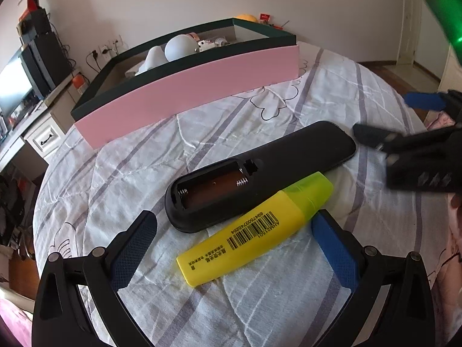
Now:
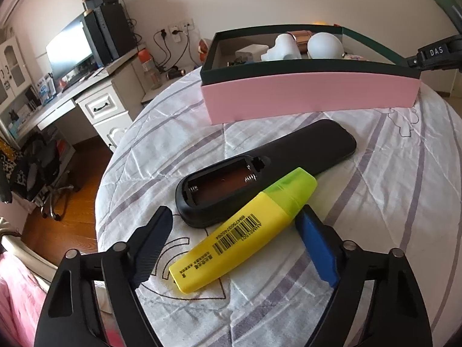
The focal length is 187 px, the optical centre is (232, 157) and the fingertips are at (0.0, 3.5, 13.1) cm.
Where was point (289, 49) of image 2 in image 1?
[151, 62]
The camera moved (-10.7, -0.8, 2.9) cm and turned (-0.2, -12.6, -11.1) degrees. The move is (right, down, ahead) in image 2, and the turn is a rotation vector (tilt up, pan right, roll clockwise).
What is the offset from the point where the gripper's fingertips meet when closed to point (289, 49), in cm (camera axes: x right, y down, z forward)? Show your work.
Same point in image 1: (151, 62)
Lens distortion: too large to triangulate
Estimated depth ≈ 20.3 cm
Right of the camera ≈ 7.3 cm
Down from the camera ≈ -13.8 cm
Offset = (right, down, depth) - fingertips = (7.3, -13.8, 20.3) - (0.0, 3.5, 13.1) = (7.3, -17.3, 7.2) cm
Between the fingers? no
